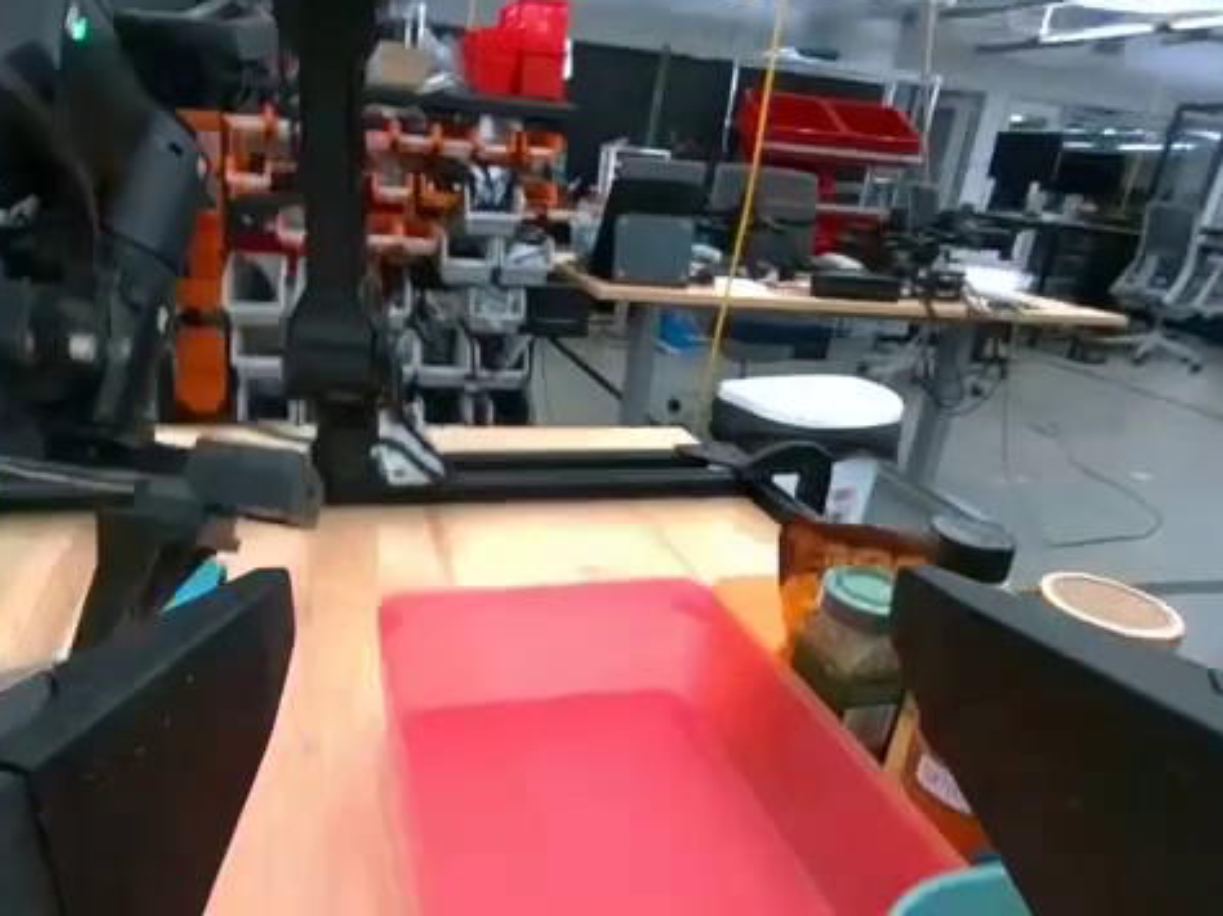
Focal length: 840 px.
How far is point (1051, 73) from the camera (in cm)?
481.5
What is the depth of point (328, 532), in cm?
63.9
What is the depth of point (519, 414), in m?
2.51
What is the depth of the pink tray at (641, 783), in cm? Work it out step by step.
Physical size ~ 21.8 cm
Opposite edges: (396, 748), (857, 748)
Size in pixels = 857 - 396 = 461 px
Depth = focal length * physical size / size in pixels = 840 * 21.8 / 461 = 39.7 cm
